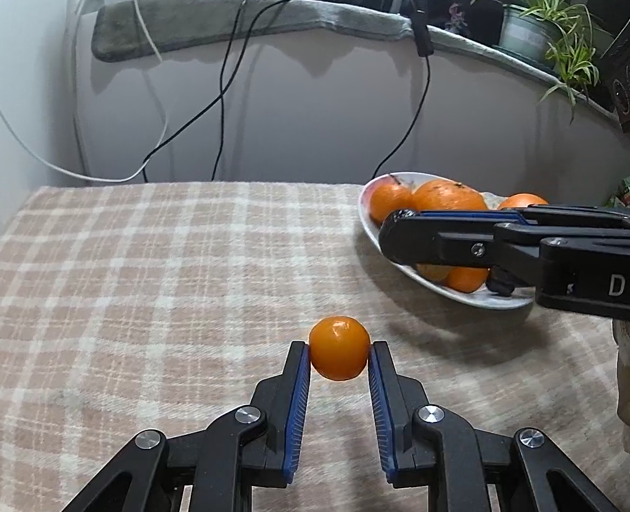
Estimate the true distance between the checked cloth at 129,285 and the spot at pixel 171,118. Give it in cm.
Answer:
Approx. 30.2 cm
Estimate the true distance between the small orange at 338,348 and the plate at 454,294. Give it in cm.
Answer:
Approx. 12.2 cm
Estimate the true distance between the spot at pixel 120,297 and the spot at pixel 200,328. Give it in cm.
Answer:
Approx. 6.6 cm
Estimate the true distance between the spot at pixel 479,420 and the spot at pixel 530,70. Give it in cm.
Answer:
Approx. 54.7 cm
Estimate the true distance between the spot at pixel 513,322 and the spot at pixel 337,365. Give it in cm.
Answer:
Approx. 19.8 cm
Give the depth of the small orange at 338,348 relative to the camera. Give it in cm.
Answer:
Approx. 11.1 cm
